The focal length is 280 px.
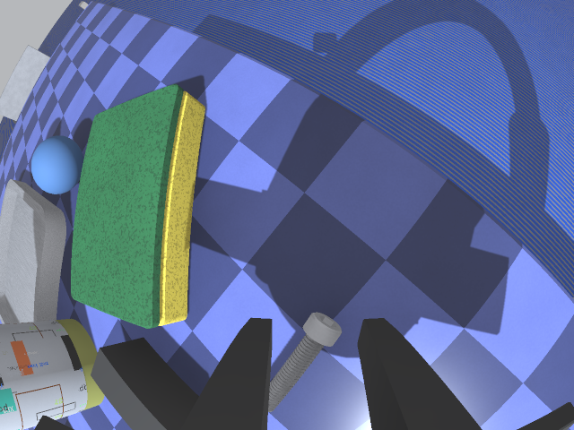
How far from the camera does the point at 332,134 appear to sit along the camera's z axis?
0.348 ft

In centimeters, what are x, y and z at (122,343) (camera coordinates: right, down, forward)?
(-7.8, 6.1, 10.9)

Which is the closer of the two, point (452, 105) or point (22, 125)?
point (22, 125)

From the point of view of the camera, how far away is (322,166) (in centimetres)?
10.5

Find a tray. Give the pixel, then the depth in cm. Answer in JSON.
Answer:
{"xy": [25, 254], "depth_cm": 18.4}

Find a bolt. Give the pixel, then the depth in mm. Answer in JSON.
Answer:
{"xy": [303, 356], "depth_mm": 87}

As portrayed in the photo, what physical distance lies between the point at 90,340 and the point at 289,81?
7.45 inches

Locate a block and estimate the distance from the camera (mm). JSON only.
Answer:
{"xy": [143, 386], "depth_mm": 94}

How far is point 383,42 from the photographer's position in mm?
741

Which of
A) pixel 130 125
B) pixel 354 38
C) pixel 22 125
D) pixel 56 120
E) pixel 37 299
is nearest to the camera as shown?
pixel 130 125

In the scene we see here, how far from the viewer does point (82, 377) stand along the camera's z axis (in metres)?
0.12

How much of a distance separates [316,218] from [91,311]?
150 millimetres

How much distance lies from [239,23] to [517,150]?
1.07 meters

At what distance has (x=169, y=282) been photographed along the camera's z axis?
10.5 cm

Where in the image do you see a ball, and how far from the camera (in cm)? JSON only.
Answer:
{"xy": [57, 165], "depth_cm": 13.1}

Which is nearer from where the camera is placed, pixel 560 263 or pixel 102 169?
pixel 102 169

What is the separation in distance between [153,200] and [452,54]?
93.0cm

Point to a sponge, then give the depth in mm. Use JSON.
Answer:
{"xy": [138, 209], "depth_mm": 102}

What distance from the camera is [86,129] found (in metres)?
0.17

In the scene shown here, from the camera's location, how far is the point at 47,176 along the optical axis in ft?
0.42

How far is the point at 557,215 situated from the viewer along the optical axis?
51.2 centimetres

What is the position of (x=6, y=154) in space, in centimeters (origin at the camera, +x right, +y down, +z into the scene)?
(-41.8, -9.0, 26.6)
